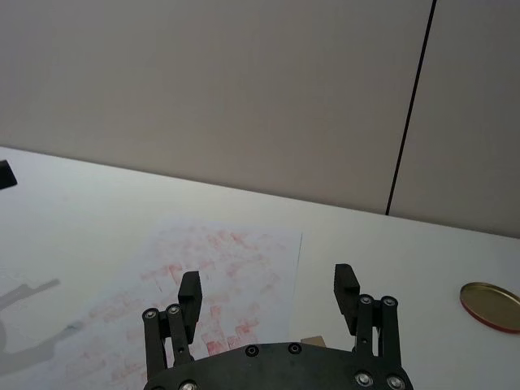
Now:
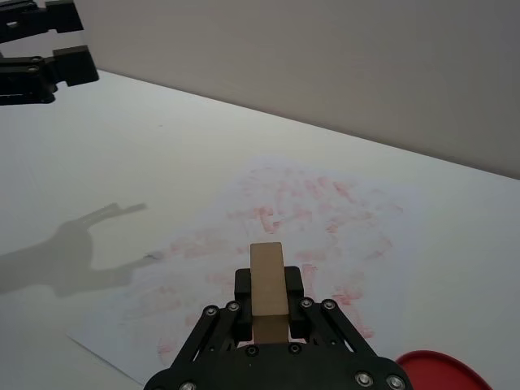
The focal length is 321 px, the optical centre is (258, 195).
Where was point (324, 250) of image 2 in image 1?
[227, 292]
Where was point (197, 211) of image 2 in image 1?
[112, 277]
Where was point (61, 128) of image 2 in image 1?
out of view
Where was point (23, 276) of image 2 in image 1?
out of view
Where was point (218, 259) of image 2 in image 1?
[137, 317]
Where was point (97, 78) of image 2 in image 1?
[15, 182]
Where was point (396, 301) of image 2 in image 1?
[284, 321]
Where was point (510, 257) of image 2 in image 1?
[360, 272]
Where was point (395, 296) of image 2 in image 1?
[283, 318]
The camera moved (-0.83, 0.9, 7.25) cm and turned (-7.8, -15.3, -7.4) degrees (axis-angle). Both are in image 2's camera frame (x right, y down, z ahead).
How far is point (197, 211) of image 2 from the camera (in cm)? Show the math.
Same point in image 1: (112, 277)
Lens distortion: small
Corrected for the turn = (112, 277) rotated by (7.8, 15.3, 7.4) degrees = (203, 215)
Shift in x = 203 - 197 = 6 px, too small to triangulate
Depth by eye ≈ 33.2 cm
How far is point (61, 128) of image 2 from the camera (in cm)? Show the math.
Same point in image 1: out of view, so can't triangulate
Depth by eye ≈ 49.8 cm
